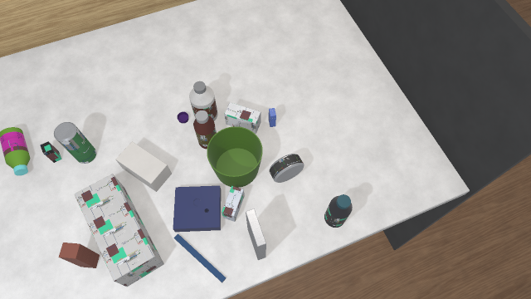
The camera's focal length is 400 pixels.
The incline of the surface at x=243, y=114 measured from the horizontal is 1°.
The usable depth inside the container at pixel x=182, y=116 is 0.4 inches.
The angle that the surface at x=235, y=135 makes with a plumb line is 6°.
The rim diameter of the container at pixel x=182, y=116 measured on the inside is 1.1 inches.
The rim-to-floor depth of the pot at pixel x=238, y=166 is 3.8 inches.
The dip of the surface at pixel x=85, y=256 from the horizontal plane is 90°.
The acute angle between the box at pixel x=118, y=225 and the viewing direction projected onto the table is 34°.
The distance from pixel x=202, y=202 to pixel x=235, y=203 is 3.3 inches.
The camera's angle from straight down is 26°.
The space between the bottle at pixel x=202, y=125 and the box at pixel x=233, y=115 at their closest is 1.6 inches.
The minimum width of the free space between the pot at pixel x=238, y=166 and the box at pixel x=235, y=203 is 0.3 inches.
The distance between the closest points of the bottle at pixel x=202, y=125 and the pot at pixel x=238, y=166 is 0.8 inches.
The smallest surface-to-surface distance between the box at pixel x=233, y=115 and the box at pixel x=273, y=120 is 0.9 inches.
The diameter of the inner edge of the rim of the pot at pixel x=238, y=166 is 5.1 inches.
